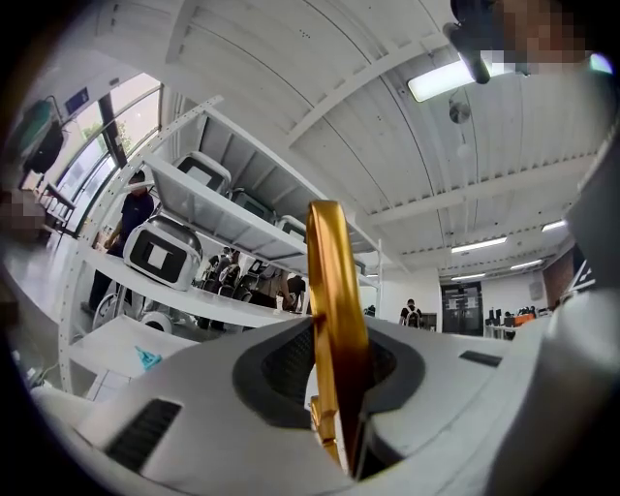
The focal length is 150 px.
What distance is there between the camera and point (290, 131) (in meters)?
1.470

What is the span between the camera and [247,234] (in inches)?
32.34

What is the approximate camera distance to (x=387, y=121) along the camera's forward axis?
115.8cm

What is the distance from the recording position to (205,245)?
326.1 cm

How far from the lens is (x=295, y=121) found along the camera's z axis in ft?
4.430

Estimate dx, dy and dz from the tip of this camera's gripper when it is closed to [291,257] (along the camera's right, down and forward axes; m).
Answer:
(-0.194, 0.029, 0.890)

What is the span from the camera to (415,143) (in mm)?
1277

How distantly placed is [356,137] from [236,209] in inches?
62.70

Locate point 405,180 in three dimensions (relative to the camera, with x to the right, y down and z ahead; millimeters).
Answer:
(1228, -911, 1778)

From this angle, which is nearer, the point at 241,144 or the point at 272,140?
the point at 241,144

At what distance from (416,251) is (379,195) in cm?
236.3

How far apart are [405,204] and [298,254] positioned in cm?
213.2

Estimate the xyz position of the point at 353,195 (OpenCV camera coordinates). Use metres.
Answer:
(0.576, -0.825, 2.292)

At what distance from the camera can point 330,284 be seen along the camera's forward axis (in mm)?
82

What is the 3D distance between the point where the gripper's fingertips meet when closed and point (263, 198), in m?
0.842

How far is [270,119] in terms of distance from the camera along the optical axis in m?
1.343

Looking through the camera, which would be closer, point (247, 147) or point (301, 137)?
point (247, 147)

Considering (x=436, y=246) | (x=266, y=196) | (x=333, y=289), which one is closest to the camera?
(x=333, y=289)

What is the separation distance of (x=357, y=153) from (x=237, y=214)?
5.492 feet

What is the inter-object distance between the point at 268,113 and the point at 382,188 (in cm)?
181.1

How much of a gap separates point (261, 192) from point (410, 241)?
11.170 ft

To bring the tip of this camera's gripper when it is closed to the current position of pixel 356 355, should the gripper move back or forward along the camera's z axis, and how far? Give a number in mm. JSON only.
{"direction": "back", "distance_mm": 40}

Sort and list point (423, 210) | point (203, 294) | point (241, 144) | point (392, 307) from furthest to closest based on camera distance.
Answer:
point (392, 307) → point (423, 210) → point (241, 144) → point (203, 294)

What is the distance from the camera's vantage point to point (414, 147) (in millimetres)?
1321

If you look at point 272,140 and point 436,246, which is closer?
point 272,140

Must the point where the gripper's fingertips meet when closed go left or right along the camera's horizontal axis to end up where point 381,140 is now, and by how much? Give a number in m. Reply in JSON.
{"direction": "right", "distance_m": 0.711}

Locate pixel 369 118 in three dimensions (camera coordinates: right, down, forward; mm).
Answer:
(534, -1317, 1184)
